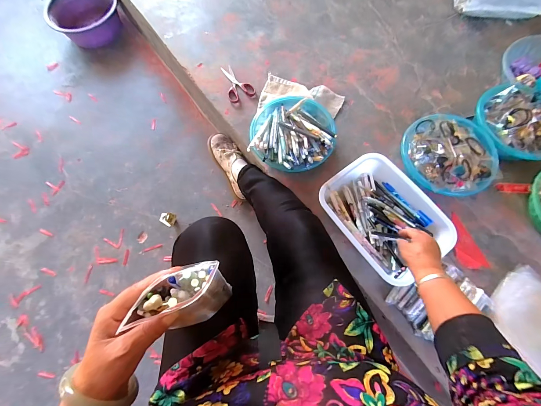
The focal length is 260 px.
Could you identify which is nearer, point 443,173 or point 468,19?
point 443,173

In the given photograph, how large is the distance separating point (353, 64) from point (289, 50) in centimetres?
21.9

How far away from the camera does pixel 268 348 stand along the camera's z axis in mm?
349

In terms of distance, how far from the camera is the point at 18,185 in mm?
886

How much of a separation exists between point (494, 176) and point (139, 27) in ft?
4.458

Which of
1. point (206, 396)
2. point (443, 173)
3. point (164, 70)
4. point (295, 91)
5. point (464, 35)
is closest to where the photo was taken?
point (206, 396)

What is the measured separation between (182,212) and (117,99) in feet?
1.943

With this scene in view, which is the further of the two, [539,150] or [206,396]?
[539,150]

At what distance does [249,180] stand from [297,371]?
0.531 m

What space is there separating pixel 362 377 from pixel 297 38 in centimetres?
97.8

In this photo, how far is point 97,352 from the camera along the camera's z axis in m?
0.242

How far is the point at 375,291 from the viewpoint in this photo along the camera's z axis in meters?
0.625

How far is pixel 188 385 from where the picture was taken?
0.343m

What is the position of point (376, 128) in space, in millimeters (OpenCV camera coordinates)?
(317, -224, 769)

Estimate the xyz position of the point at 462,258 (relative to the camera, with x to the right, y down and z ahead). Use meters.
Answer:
(0.476, 0.138, 0.637)

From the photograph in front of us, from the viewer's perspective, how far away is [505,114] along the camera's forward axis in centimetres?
67.0

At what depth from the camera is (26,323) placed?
30.38 inches

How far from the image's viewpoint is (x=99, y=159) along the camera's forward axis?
94.4 cm

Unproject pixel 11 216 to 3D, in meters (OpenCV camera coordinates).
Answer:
(-0.863, 0.046, 0.857)

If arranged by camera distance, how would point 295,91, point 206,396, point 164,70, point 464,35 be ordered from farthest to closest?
1. point 164,70
2. point 464,35
3. point 295,91
4. point 206,396

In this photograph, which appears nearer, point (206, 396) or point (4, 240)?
point (206, 396)

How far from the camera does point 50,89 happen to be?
1022 mm

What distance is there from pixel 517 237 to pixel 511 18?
31.35 inches
